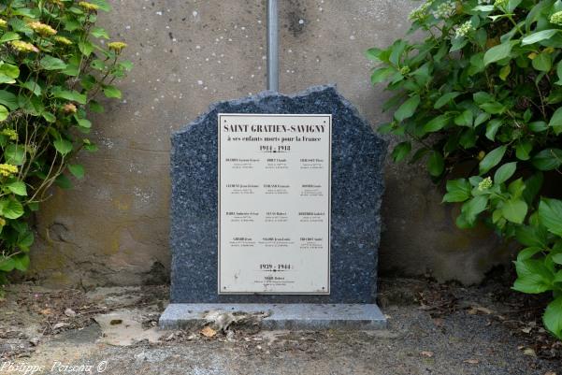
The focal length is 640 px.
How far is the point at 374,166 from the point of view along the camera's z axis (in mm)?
3240

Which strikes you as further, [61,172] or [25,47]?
[61,172]

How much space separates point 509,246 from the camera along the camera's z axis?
3.66 metres

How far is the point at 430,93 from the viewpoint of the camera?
10.4ft

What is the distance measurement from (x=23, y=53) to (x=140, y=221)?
3.61 feet

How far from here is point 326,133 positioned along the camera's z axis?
323 centimetres

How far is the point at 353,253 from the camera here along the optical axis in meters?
3.27

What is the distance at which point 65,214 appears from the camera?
3.62 m

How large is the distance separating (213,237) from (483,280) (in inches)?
63.0

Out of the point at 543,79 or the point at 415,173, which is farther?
the point at 415,173

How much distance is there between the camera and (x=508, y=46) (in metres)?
2.38

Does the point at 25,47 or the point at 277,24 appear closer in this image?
the point at 25,47

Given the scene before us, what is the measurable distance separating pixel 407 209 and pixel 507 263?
65 cm

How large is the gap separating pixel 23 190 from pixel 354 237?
1.64 m

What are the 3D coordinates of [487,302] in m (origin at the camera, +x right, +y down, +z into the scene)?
(1.12, 0.62, 3.46)

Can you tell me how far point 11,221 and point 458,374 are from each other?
2320 millimetres

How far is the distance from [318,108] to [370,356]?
125 centimetres

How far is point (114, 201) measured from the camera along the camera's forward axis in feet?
11.9

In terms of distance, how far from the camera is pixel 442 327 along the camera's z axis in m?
3.06

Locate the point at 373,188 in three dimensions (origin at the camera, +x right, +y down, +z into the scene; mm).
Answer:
(472, 5, 3246)

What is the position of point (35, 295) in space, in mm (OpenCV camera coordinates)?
(-1344, 593, 3479)
